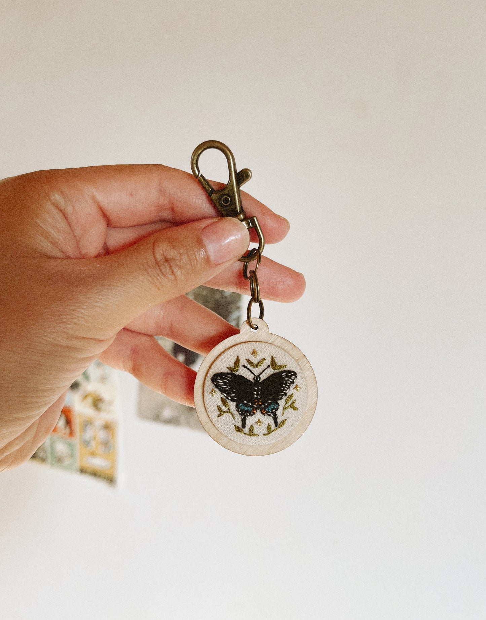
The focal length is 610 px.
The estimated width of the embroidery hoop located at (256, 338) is 4 cm.
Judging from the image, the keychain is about 11 cm long.
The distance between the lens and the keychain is 22 cm.
